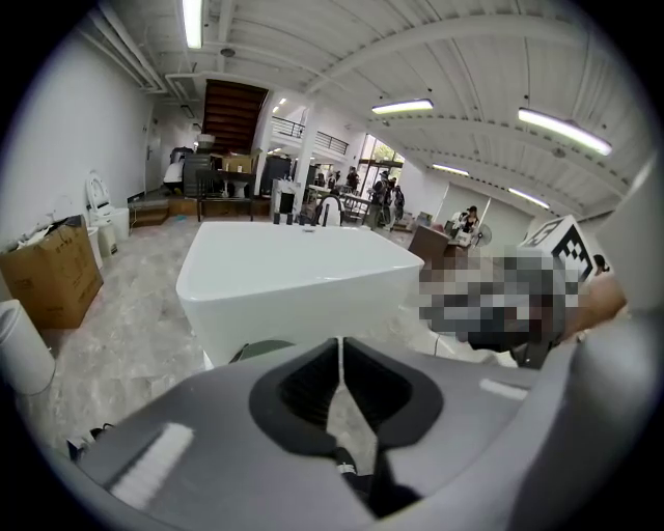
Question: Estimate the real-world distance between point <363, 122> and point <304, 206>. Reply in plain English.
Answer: Approximately 9 feet.

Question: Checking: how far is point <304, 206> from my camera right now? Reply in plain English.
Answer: Somewhere near 12 feet.

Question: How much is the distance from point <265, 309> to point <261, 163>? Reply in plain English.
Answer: 11 feet or so.

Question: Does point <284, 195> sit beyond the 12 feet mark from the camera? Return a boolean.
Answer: False

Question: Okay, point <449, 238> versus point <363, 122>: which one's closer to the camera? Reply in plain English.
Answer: The nearer one is point <449, 238>.

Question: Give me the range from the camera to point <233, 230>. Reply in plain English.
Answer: It's about 3 feet away.

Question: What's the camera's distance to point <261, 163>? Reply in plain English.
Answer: About 9 feet from the camera.

